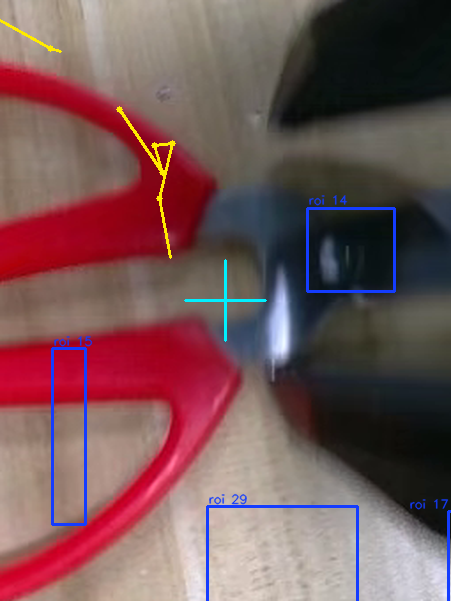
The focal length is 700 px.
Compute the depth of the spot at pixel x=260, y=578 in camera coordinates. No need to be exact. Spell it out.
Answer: One hundred seven millimetres.
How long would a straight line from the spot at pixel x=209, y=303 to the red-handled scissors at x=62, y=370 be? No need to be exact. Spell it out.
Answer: Twenty-five millimetres.
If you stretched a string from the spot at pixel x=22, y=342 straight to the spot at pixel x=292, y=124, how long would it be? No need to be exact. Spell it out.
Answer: Fifty-six millimetres.
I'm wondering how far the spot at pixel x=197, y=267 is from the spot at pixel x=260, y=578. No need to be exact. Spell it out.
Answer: Forty-nine millimetres.
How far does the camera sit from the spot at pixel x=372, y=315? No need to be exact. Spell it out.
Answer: One hundred three millimetres.
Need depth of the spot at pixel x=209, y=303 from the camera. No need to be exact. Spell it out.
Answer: One hundred ten millimetres.
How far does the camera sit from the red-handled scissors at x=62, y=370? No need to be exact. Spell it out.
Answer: One hundred seven millimetres.
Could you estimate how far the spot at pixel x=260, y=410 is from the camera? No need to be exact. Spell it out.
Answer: One hundred six millimetres.
